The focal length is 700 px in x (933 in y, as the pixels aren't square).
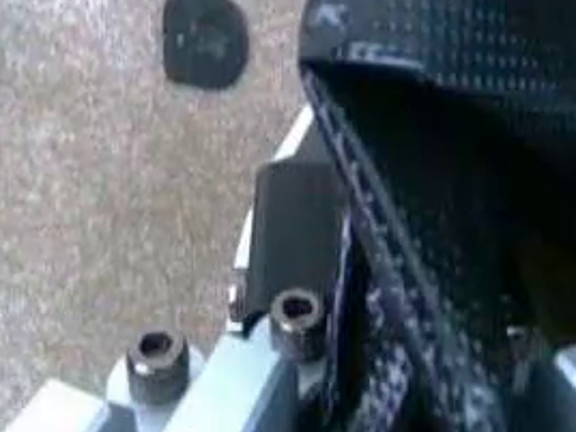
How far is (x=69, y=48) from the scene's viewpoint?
1.461 feet

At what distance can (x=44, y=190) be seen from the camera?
1.381ft

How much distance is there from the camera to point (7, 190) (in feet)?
1.361

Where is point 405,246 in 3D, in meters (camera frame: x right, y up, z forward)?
(0.014, -0.003, 0.083)

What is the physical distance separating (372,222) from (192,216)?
365 millimetres

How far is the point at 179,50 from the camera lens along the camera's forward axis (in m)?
0.467

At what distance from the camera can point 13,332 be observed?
0.397 meters

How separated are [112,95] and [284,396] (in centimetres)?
38.4

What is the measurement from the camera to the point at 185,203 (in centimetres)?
44.4

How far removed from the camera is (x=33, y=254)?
1.348ft

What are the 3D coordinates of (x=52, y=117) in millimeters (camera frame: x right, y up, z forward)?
(-146, 47, 433)

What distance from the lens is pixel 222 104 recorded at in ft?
1.534

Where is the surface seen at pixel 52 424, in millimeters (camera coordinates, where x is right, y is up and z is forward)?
(-26, -17, 80)

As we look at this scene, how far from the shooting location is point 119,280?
420 millimetres
